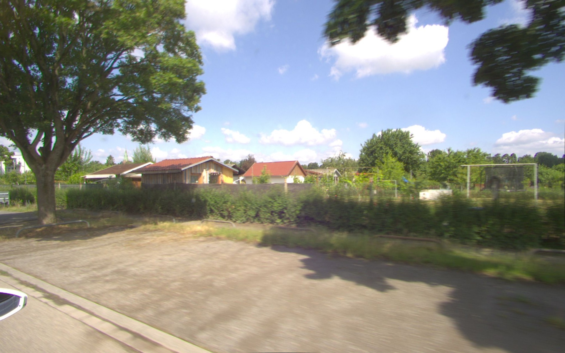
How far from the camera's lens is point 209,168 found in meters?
18.7

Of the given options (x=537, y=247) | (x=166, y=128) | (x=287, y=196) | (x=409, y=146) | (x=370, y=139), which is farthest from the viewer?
(x=370, y=139)

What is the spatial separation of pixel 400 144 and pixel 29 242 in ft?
147

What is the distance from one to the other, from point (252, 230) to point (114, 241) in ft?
11.8

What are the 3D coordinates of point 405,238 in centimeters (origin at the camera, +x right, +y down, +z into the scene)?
(335, 148, 787)

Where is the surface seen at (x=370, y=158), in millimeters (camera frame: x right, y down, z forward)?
(13987, -3620, 45886)

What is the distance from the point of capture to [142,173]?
62.1ft

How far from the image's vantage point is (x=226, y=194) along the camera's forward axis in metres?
11.9

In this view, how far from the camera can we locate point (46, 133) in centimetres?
1008

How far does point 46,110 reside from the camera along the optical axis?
8.54 meters

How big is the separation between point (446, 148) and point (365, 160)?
13539mm

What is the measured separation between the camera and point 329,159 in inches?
1534

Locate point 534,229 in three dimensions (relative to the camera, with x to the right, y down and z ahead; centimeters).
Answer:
(567, 102, 651)

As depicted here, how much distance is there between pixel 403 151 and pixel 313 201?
38661 mm

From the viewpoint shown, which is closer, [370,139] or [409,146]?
[409,146]

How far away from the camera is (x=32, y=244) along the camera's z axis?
7160 millimetres

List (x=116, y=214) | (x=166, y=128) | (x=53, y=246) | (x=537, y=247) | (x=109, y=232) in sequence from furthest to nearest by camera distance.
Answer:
(x=116, y=214) > (x=166, y=128) > (x=109, y=232) > (x=53, y=246) > (x=537, y=247)

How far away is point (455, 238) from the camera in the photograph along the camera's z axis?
24.2ft

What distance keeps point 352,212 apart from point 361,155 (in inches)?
1555

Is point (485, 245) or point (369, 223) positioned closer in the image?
point (485, 245)

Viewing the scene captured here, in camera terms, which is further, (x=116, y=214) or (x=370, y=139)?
(x=370, y=139)

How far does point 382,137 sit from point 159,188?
3862cm

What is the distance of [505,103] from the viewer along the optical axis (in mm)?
5407
